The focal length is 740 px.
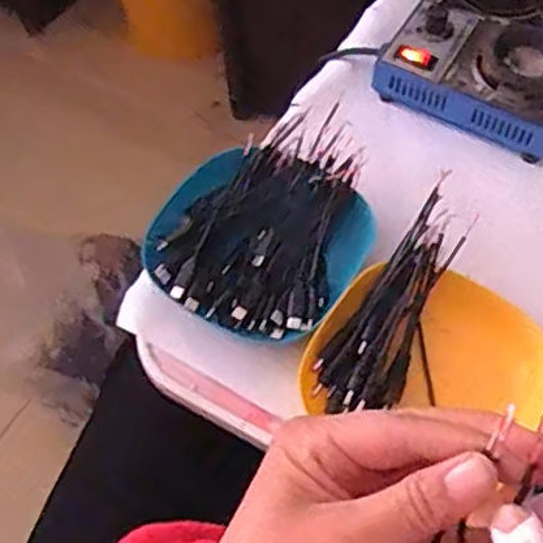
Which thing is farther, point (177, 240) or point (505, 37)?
point (505, 37)

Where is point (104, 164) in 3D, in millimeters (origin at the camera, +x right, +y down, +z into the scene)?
(-364, -235, 1635)

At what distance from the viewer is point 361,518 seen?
0.860ft

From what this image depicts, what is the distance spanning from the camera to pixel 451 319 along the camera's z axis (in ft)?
1.61

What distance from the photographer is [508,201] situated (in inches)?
21.64

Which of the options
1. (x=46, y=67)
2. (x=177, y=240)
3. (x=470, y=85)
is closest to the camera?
(x=177, y=240)

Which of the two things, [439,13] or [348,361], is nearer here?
[348,361]

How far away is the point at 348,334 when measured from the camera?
1.532ft

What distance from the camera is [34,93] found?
155.4 cm

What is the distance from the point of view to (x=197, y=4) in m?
1.42

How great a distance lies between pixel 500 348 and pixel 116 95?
130.3 centimetres

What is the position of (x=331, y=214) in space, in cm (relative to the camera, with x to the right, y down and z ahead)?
(4.2, -4.0, 51.5)

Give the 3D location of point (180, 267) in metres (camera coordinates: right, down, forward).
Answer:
(-0.060, -0.003, 0.497)

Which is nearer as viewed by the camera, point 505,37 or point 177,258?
point 177,258

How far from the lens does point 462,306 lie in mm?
491

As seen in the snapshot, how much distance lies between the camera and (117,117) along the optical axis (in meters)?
1.62

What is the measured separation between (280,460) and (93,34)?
4.636 feet

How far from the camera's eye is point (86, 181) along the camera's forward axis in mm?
1617

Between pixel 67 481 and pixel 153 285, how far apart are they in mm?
159

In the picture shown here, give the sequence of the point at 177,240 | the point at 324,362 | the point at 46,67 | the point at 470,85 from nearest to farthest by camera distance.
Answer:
the point at 324,362
the point at 177,240
the point at 470,85
the point at 46,67

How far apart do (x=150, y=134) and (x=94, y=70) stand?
0.580ft

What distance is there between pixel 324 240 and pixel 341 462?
0.827ft

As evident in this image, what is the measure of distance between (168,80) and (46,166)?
31.9cm
